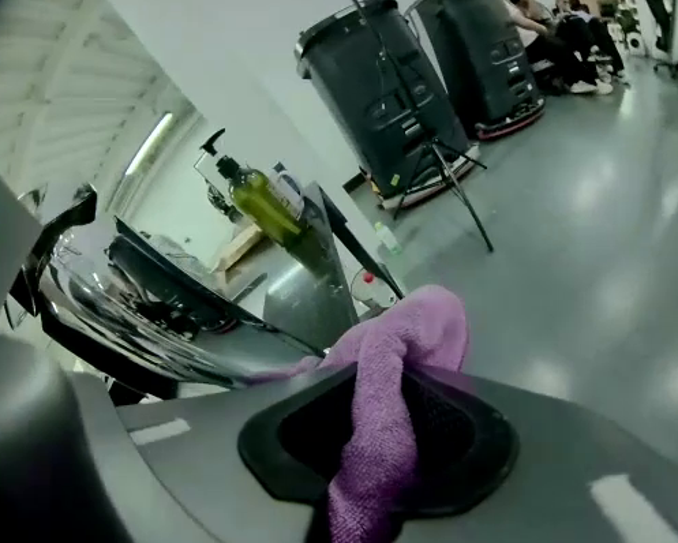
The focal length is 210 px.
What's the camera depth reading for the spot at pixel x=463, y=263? Around 28.0 inches
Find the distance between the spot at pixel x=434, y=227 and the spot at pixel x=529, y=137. Around 36.3 inches
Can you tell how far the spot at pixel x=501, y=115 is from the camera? Around 33.2 inches
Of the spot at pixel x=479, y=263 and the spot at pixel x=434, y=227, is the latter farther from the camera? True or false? True
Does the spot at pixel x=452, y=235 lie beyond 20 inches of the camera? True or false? True
